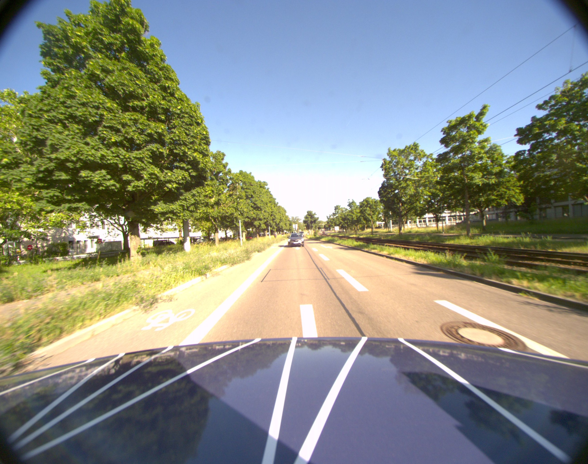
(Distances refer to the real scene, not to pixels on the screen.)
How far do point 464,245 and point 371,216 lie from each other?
2490 cm

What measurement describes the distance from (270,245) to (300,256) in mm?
9542

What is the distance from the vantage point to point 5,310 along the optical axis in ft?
17.3

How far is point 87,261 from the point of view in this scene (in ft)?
63.7

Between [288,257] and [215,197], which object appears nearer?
[288,257]

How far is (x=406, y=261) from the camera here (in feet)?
31.0

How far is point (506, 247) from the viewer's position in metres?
13.0

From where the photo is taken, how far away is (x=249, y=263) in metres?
11.7

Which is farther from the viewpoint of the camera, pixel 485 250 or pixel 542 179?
pixel 542 179

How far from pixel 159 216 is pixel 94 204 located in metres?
2.61

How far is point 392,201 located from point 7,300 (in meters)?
35.6

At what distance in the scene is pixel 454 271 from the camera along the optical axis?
689 cm

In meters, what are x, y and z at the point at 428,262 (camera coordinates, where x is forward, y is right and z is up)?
(8.38, 5.39, -1.14)

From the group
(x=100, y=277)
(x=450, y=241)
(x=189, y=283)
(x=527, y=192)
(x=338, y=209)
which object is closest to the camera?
(x=189, y=283)

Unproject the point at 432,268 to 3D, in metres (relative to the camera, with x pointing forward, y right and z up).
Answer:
(7.82, 5.19, -1.28)

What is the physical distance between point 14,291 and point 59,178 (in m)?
4.17

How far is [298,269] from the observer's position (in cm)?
924

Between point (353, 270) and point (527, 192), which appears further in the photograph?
point (527, 192)

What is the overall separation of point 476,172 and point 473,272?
17.5m

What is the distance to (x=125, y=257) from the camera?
73.2 ft

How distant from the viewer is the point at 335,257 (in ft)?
42.0

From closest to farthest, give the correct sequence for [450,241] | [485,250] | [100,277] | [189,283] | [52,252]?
[189,283], [100,277], [485,250], [450,241], [52,252]

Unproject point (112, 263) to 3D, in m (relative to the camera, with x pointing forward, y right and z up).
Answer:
(18.10, -16.04, -2.53)
